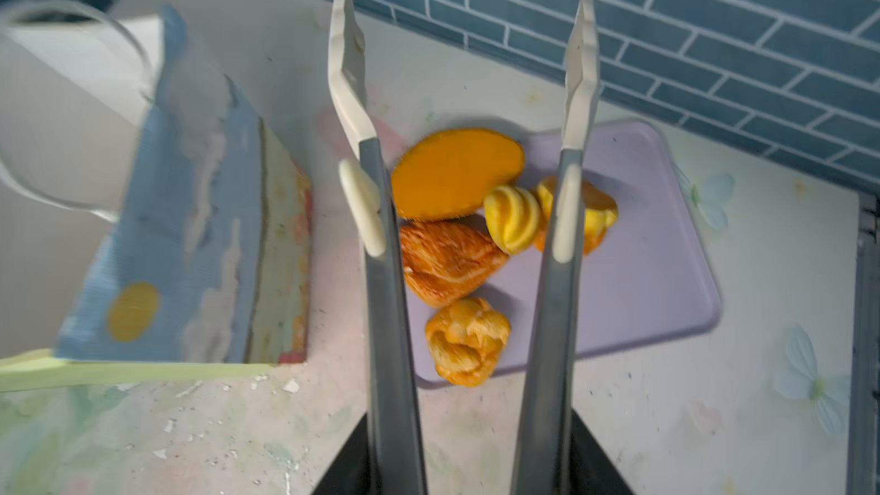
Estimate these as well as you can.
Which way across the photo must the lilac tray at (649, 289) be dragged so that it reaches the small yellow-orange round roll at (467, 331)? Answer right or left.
Left
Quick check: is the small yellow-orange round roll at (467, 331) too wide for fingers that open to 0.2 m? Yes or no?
No
